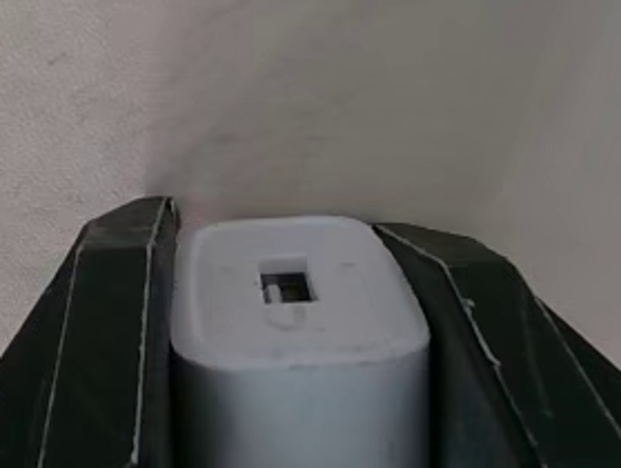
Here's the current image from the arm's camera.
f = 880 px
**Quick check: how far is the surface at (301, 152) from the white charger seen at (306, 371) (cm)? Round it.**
3 centimetres

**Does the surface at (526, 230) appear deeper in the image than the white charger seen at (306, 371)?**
yes

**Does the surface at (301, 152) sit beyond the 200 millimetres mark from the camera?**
no

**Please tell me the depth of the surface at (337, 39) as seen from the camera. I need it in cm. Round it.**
Close to 10 centimetres.

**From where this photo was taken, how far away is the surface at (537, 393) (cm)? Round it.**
About 7 centimetres from the camera.

